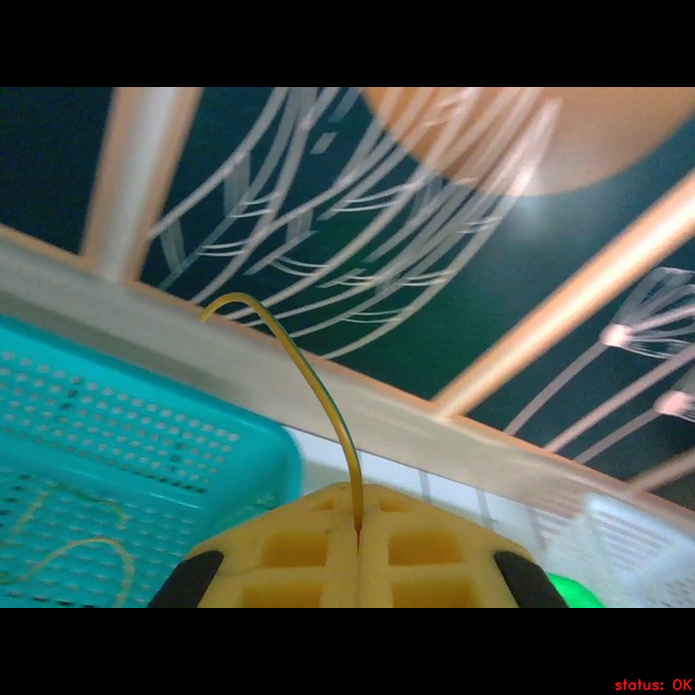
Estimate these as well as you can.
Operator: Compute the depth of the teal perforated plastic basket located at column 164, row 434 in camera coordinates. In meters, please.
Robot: 0.326 meters
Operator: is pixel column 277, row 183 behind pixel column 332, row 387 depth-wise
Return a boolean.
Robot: false
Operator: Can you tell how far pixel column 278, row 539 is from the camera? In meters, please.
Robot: 0.071 meters
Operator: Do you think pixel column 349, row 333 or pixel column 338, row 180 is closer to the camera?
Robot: pixel column 338, row 180
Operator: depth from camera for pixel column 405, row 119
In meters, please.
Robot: 0.268 meters
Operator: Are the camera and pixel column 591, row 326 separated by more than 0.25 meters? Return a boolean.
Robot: true
